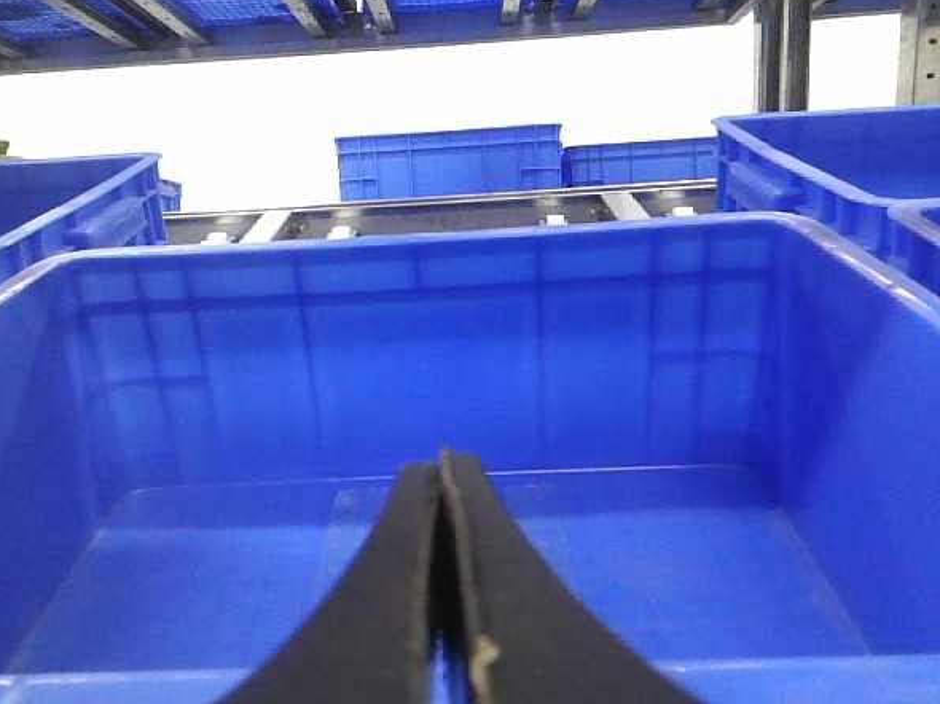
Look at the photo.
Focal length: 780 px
**Which direction and how far sideways to align the fingertips with the blue bin at pixel [166, 432] in m? Number only. Positive means left.**
+0.167

**The blue bin at pixel [166, 432]: still ahead of the fingertips after they advance 0.21 meters in the direction they face? (yes/no)**
yes

